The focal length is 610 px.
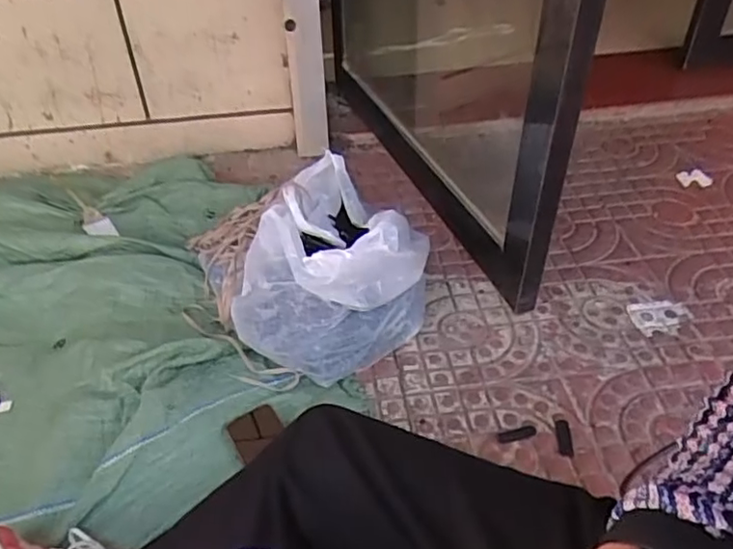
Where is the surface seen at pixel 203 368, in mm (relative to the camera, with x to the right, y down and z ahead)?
(-262, 151, 956)

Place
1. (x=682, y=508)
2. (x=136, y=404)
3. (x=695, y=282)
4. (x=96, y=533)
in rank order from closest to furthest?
(x=682, y=508) < (x=96, y=533) < (x=136, y=404) < (x=695, y=282)

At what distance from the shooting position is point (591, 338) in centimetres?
106.6

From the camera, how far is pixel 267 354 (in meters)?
0.98

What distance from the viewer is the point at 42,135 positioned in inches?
53.33

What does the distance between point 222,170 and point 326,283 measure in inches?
27.35

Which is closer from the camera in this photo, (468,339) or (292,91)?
(468,339)

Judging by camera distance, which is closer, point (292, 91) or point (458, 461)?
point (458, 461)

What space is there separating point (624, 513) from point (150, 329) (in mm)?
886

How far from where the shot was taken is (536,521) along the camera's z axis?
0.47 meters

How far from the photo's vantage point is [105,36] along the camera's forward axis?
119.8 centimetres

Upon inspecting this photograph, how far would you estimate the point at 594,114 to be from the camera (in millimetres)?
1733

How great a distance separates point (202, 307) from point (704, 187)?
3.925ft

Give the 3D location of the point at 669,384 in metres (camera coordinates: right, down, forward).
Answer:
(0.479, 0.175, 0.990)

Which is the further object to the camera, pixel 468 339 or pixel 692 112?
pixel 692 112

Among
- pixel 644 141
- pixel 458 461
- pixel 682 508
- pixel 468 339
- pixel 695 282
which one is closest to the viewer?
pixel 682 508

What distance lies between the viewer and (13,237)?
3.660ft

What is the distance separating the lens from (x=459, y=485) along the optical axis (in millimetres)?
511

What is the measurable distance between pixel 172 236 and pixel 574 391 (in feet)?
2.69

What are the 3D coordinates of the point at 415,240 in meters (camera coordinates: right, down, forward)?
(0.089, -0.063, 1.127)

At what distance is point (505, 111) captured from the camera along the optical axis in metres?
1.91

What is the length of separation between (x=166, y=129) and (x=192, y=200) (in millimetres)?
260

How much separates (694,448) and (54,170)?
1.42m
